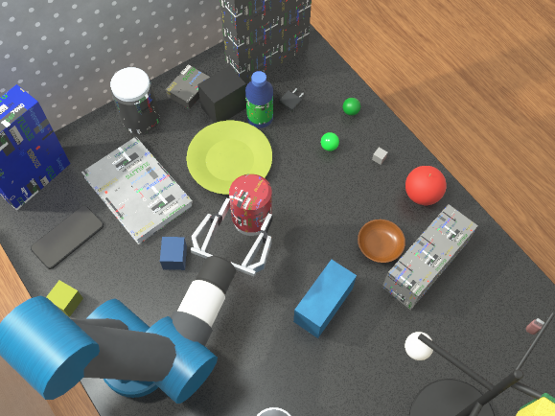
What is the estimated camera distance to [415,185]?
1400 millimetres

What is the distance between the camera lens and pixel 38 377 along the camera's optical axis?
2.942 ft

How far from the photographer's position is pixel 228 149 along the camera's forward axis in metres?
1.507

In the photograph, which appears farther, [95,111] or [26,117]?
[95,111]

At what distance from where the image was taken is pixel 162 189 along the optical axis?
1438 mm

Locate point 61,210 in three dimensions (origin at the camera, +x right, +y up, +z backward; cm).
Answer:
(-45.0, -0.5, -144.2)

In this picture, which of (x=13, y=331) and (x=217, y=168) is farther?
(x=217, y=168)

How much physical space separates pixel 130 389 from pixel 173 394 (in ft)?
0.615

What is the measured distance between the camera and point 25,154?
53.21 inches

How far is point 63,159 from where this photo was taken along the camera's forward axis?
1.463m

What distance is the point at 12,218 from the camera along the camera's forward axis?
4.703ft

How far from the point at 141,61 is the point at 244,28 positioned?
346mm

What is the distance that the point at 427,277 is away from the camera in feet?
4.244

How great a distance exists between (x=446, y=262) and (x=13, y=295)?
4.647ft

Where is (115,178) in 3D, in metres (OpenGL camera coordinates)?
(-0.340, 0.061, -1.449)

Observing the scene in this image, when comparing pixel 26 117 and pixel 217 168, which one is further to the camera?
pixel 217 168

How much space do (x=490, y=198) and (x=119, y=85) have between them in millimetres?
1376
